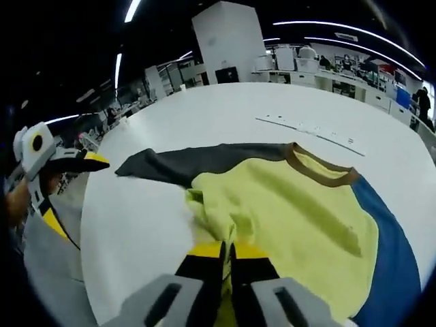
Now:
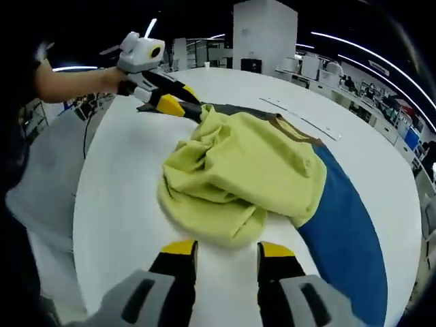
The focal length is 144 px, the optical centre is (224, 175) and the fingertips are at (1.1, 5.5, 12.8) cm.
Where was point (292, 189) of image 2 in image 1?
[346, 287]
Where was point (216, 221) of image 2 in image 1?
out of view
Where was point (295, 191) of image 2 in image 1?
[349, 289]
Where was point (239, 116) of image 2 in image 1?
[246, 168]
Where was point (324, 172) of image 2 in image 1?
[376, 235]
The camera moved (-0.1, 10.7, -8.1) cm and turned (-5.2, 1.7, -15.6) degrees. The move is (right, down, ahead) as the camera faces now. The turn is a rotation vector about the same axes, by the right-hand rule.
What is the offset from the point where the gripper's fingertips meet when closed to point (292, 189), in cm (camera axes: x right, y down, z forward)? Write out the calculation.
Same point in image 1: (346, 287)
Lens distortion: too large to triangulate
Depth ≈ 15.8 cm
Right of the camera ≈ 8.1 cm
Down from the camera ≈ 1.6 cm
From the fingertips = (right, down, depth) - fingertips = (8.1, 1.6, 15.8) - (1.1, 5.5, 12.8) = (7.0, -3.9, 3.0) cm
Would the fingertips close on that exact spot? no
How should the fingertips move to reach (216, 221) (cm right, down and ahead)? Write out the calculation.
Same point in image 1: out of view, so can't triangulate
Depth ≈ 13.5 cm
Right of the camera ≈ -0.8 cm
Down from the camera ≈ 4.5 cm
From the fingertips = (right, down, depth) - fingertips = (-0.8, 4.5, 13.5) - (1.1, 5.5, 12.8) = (-1.9, -1.0, 0.7) cm
Would the fingertips close on that exact spot? maybe
